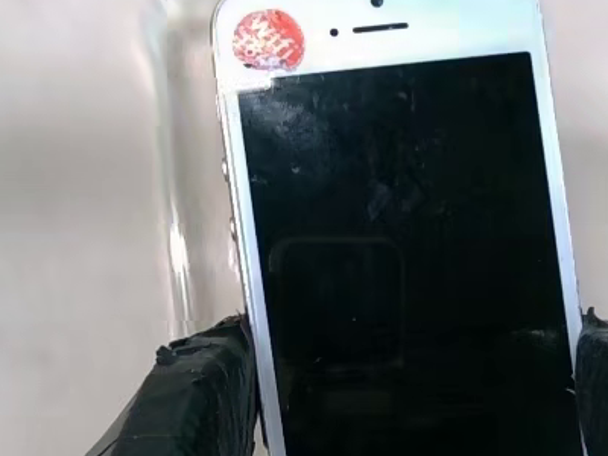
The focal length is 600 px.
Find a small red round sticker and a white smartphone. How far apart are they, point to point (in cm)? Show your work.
Small red round sticker: pixel (268, 38), depth ~ 9.6 cm
White smartphone: pixel (386, 113), depth ~ 9.8 cm
Gap in the image plane ~ 2.3 cm
Depth gap = 9.8 - 9.6 = 0.2 cm
Straight-line distance = sqrt(gap in the image plane**2 + depth gap**2) = sqrt(2.3**2 + 0.2**2) = 2.3 cm
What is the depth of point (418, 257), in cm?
9.7
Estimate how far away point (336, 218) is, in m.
0.096
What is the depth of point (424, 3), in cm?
9.9
